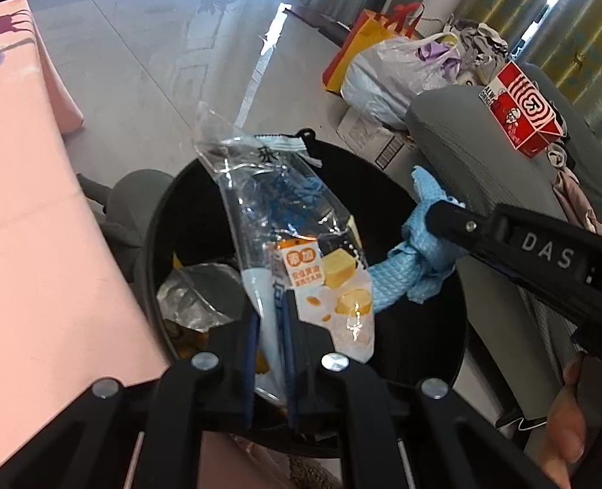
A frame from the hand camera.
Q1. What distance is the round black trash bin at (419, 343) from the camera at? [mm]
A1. Approximately 251 millimeters.

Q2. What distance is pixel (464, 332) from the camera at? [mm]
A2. Approximately 211 millimeters.

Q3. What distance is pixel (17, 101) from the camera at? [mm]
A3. Approximately 155 millimeters.

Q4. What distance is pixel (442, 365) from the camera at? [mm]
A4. Approximately 210 millimeters.

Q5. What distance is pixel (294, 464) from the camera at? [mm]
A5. Approximately 250 millimeters.

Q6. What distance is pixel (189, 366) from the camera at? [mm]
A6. Approximately 78 millimeters.

